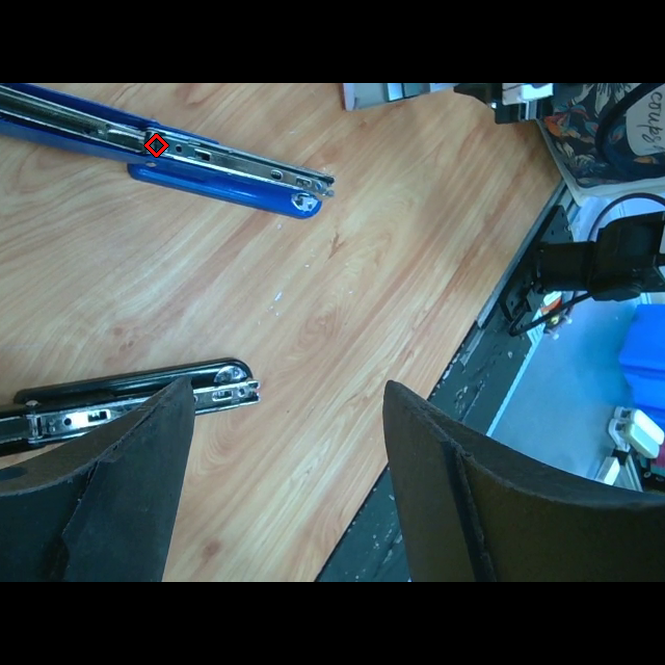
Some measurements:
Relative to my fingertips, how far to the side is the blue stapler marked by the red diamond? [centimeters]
7.8 to the left
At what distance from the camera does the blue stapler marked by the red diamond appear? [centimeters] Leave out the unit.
26.1
